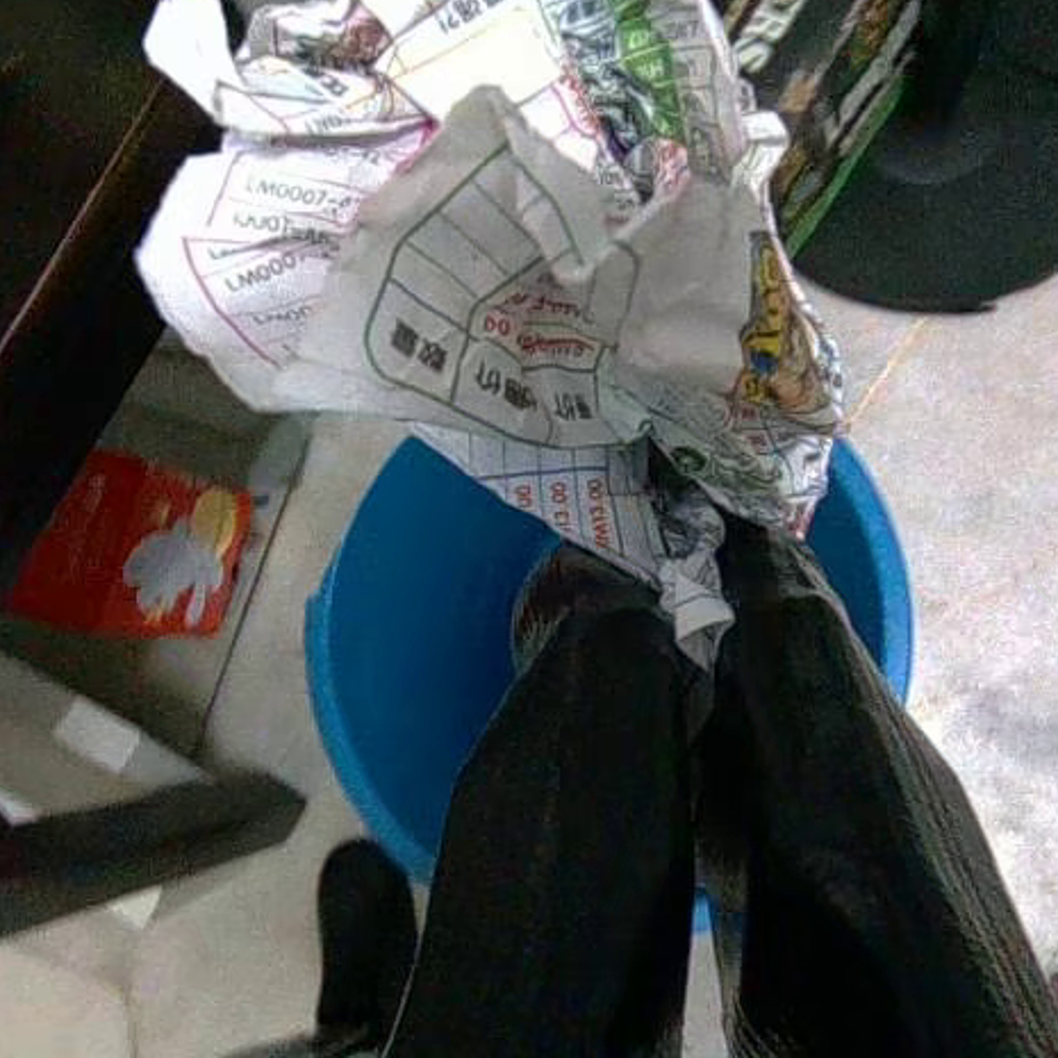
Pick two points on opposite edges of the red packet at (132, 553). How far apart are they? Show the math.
Actual size ≈ 11.5 cm
Endpoints: (108, 631), (161, 466)
Apparent size = sqrt((161 - 108)^2 + (631 - 466)^2) = 173 px
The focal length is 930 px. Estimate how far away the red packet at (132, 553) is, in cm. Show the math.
Distance from the camera = focal length * actual size / apparent size = 930 * 11.5 / 173 = 61.8 cm
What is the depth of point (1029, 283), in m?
0.627
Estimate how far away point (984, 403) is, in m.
0.633
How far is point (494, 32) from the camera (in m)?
0.071
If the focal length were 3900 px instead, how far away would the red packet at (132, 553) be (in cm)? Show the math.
Distance from the camera = focal length * actual size / apparent size = 3900 * 11.5 / 173 = 259.2 cm
